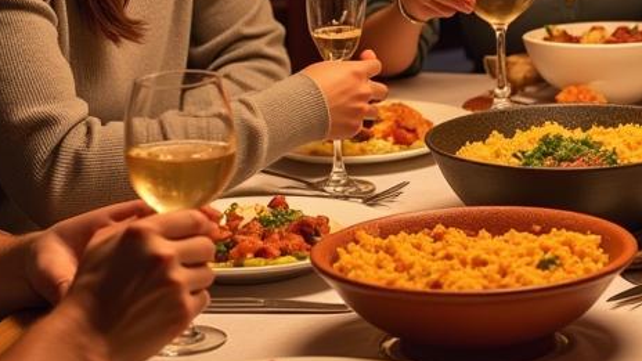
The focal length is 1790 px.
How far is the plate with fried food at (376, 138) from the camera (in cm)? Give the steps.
Edge pixels: (288, 159), (460, 108)
True size ≈ 21.8 cm
Apparent size = √((460 − 288)² + (159 − 108)²) = 179 px
Depth = focal length × true size / apparent size = 1790 × 21.8 / 179 = 218.0 cm
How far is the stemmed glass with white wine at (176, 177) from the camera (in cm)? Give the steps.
Edge pixels: (180, 71), (180, 354)
True size ≈ 22.6 cm
Apparent size = 354 − 71 = 283 px
Depth = focal length × true size / apparent size = 1790 × 22.6 / 283 = 142.9 cm
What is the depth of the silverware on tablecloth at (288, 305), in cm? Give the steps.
Edge pixels: (207, 306), (348, 307)
True size ≈ 13.0 cm
Apparent size = √((348 − 207)² + (307 − 306)²) = 141 px
Depth = focal length × true size / apparent size = 1790 × 13.0 / 141 = 165.0 cm
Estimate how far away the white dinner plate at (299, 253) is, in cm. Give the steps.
Edge pixels: (219, 214), (375, 214)
True size ≈ 16.6 cm
Apparent size = 375 − 219 = 156 px
Depth = focal length × true size / apparent size = 1790 × 16.6 / 156 = 190.5 cm
